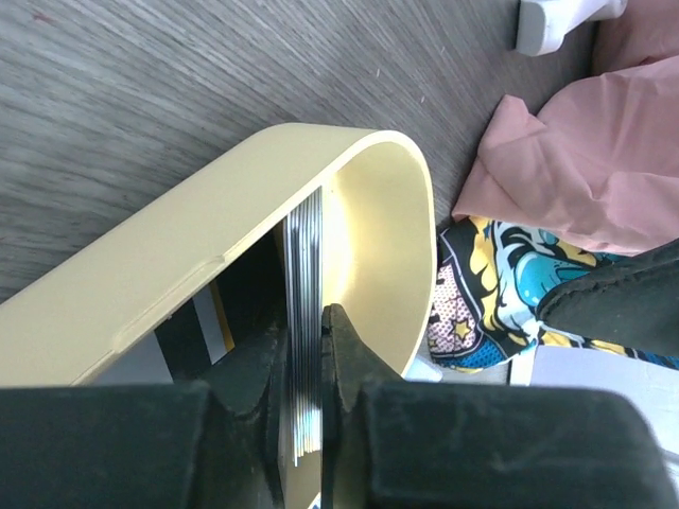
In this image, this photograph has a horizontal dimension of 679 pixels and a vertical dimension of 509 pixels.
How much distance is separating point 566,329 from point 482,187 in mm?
136

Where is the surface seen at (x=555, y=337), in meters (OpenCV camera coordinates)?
(0.175, 0.068, 0.383)

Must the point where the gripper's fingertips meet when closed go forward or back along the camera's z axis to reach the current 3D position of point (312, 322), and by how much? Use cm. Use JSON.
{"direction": "back", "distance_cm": 3.5}

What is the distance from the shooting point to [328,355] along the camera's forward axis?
0.098m

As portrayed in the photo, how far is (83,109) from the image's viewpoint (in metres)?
0.099

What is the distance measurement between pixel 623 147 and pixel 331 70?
0.774 ft

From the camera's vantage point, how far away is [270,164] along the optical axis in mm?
113

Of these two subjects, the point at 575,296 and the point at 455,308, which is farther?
the point at 455,308

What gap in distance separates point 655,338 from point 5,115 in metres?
0.196

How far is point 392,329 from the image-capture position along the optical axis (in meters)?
0.183

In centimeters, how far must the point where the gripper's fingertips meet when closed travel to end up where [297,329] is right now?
3.7

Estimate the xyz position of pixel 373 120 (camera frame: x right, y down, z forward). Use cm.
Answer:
(1.4, -5.6, 19.3)

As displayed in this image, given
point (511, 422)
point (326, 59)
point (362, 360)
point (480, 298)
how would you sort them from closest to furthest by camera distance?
point (511, 422), point (362, 360), point (326, 59), point (480, 298)

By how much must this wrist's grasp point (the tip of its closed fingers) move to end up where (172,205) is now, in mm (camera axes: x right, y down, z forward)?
(-29, -31, -39)

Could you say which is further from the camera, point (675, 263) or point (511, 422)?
point (675, 263)

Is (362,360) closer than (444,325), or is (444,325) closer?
(362,360)

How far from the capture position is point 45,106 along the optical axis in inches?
3.64

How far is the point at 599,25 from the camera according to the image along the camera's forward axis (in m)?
0.445

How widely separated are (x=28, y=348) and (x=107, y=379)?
0.042m

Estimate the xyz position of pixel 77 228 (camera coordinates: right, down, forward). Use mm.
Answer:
(-62, -6, 105)

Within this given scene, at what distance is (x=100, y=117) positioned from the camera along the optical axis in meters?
0.102

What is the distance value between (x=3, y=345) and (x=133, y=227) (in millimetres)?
37

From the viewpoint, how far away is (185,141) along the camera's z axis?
123 millimetres

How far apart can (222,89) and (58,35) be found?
45 millimetres

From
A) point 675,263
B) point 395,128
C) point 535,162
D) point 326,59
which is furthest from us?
point 535,162

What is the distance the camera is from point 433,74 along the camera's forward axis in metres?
0.224

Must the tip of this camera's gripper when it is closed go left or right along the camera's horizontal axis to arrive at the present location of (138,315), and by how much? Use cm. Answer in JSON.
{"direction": "left", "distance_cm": 2.3}
